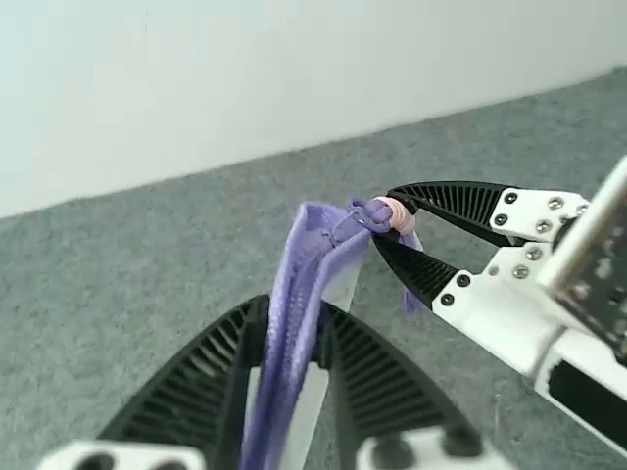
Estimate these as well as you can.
Prompt: What distance is point (63, 153) from the camera at?
Response: 47.8 centimeters.

Prompt: Give the range difference of point (384, 300) relative to point (400, 393).
Response: 38.1 centimeters.

Prompt: Between point (400, 393) and point (384, 300), what's the distance?
Response: 38.8 centimeters.

Prompt: Camera-to-point (545, 368) range?
Response: 17.4 centimeters.

